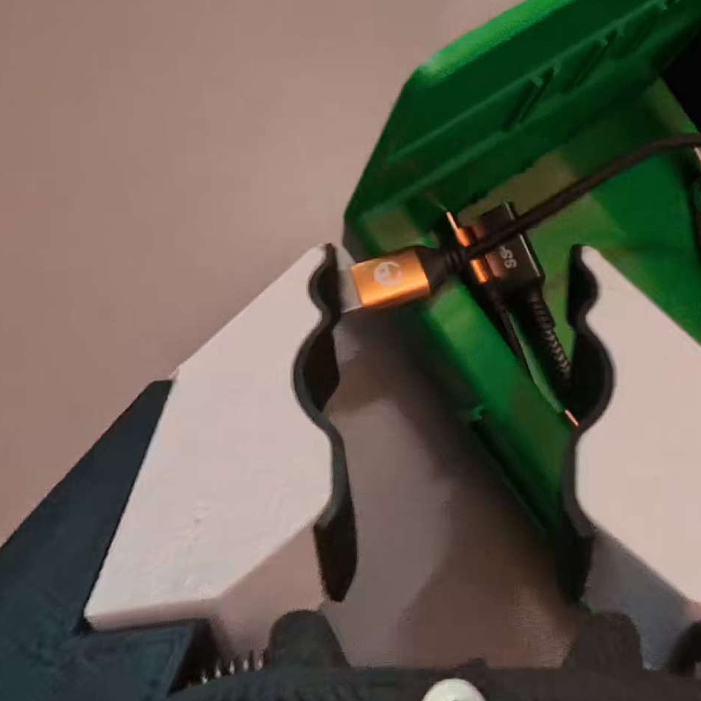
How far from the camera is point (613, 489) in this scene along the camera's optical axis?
0.233ft

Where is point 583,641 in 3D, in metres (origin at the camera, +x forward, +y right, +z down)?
(0.058, 0.023, 0.028)

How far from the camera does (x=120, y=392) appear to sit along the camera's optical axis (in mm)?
201

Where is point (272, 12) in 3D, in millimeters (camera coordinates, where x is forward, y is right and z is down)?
(216, -26, -124)

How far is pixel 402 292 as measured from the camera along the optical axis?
0.458 feet

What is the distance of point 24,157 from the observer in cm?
20.6

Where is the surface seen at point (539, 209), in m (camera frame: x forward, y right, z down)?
(0.162, 0.055, -0.041)

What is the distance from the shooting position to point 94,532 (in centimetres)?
7.7

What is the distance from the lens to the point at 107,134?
20.8 centimetres

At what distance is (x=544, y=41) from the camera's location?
124mm

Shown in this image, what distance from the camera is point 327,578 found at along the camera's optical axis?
80 millimetres

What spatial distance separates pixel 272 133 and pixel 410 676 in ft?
0.629

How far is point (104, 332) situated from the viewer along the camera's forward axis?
0.664 ft
